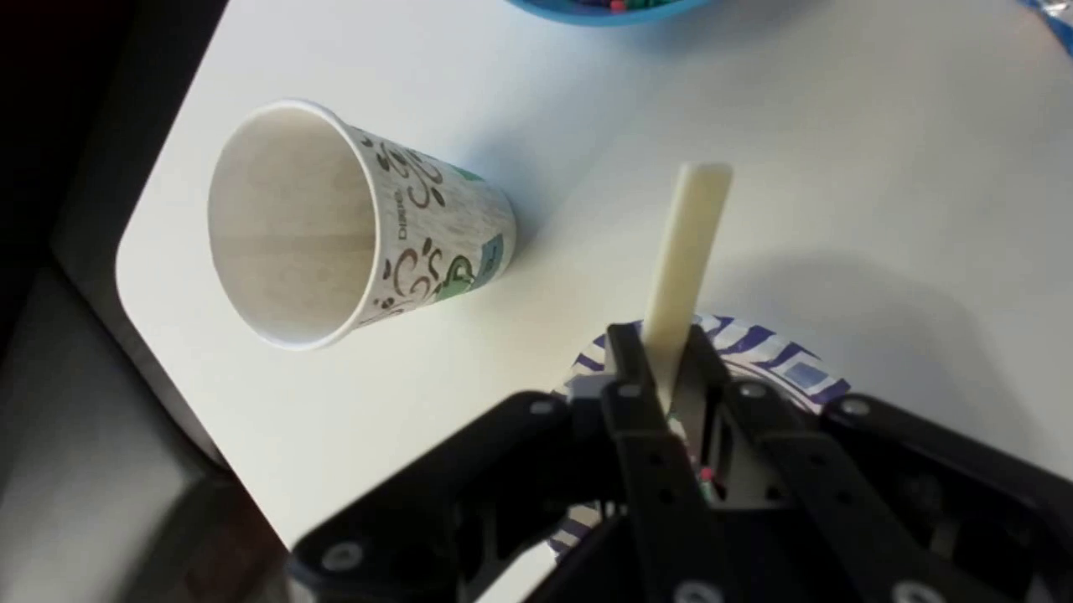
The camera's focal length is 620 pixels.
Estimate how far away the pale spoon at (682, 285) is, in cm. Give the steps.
Actual size ≈ 1.1 cm
Edges: (654, 278), (699, 290)
Size in pixels = √((699 − 654)² + (290 − 278)²) = 47 px
Depth = focal length × actual size ÷ size in pixels = 620 × 1.1 ÷ 47 = 14.5 cm
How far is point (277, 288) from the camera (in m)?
0.25
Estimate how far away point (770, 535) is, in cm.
9.0
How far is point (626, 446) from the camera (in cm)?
10.1
